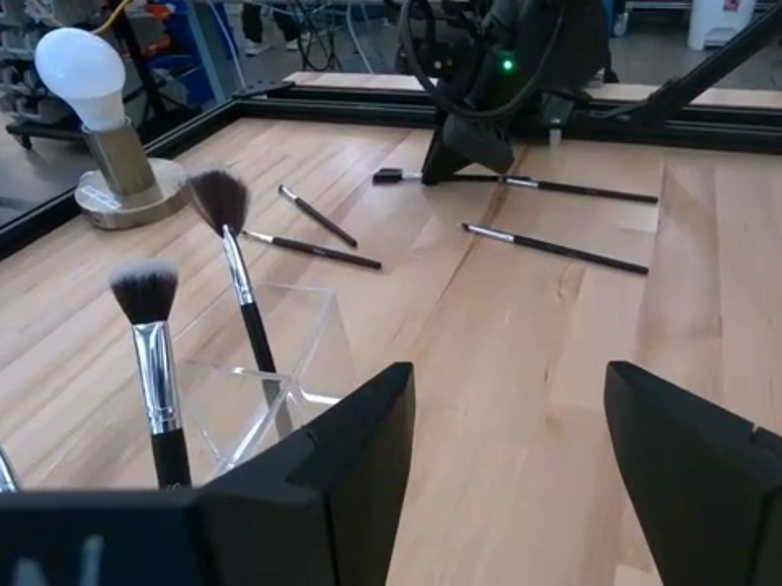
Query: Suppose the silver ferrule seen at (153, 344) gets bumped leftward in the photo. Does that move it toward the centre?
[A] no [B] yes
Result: [A]
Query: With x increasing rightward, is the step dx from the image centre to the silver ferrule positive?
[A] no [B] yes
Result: [A]
